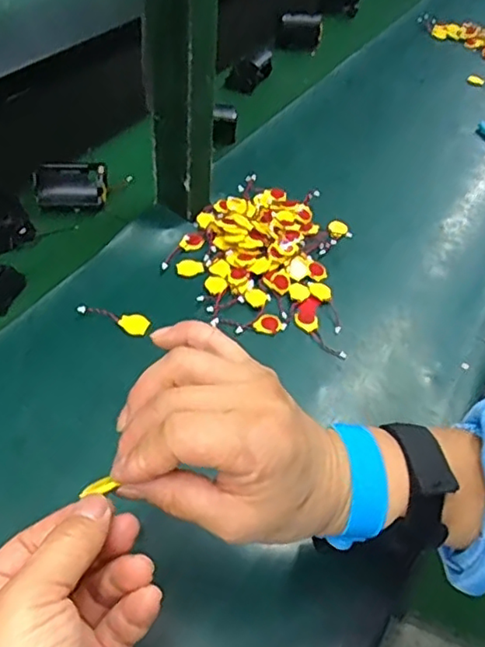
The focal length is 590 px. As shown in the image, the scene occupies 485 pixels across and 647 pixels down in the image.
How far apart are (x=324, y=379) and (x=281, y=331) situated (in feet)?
0.199

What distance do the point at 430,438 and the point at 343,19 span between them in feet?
3.379

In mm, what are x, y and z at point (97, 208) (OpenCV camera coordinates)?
(-152, -120, 623)

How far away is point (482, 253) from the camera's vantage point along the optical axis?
0.629 m

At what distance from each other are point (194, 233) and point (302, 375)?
7.61 inches

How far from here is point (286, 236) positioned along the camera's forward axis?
59.1 centimetres

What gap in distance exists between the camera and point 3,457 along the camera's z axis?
1.373 feet

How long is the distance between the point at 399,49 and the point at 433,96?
0.382 ft

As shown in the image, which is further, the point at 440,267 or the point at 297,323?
the point at 440,267

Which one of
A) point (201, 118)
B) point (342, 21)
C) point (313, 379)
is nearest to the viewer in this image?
point (313, 379)

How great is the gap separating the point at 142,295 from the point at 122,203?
0.158 meters

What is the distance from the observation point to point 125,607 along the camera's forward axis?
0.259 meters

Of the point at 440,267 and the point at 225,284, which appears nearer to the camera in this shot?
the point at 225,284

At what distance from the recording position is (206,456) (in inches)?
10.10

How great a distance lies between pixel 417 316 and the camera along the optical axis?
550 millimetres

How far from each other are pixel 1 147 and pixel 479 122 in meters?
0.660

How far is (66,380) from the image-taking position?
0.458 metres

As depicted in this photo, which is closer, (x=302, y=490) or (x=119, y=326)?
(x=302, y=490)

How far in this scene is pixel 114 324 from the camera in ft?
1.653

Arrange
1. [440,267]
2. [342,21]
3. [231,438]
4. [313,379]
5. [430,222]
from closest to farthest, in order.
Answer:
1. [231,438]
2. [313,379]
3. [440,267]
4. [430,222]
5. [342,21]

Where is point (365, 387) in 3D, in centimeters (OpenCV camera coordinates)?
(10.1, 5.3, 48.7)

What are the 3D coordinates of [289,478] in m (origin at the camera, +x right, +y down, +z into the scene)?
(0.021, 0.069, 0.265)

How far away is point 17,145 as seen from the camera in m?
0.820
